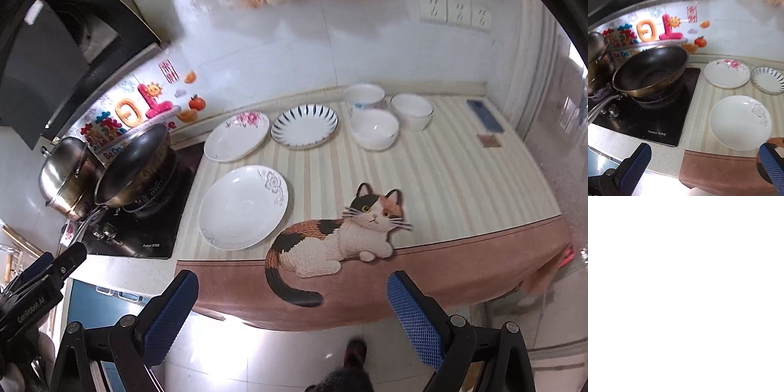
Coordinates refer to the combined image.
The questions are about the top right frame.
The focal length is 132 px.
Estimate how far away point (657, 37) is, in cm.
64.0
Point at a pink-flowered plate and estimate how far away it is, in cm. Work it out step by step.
Pixel: (726, 73)
Opposite edges: (703, 74), (750, 74)
Size in pixels = 750 - 703 = 47 px
Actual size ≈ 22.6 cm
Distance = focal length · actual size / size in pixels = 132 · 22.6 / 47 = 63.5 cm
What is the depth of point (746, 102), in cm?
49.8
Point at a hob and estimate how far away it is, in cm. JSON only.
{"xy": [652, 122], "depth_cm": 47.3}
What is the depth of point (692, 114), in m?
0.494
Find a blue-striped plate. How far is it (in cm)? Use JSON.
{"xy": [769, 80], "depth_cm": 59.7}
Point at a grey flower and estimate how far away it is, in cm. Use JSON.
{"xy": [740, 122], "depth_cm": 45.5}
